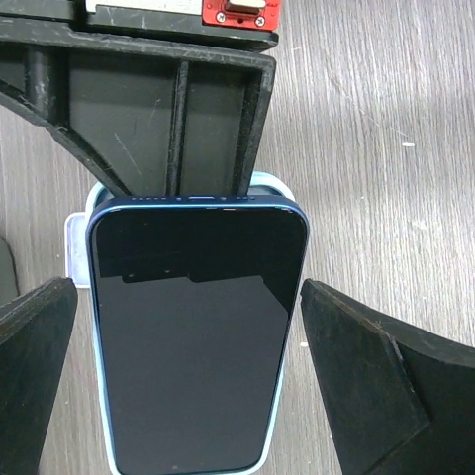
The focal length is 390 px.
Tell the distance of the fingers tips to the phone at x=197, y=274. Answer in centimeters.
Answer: 2.2 cm.
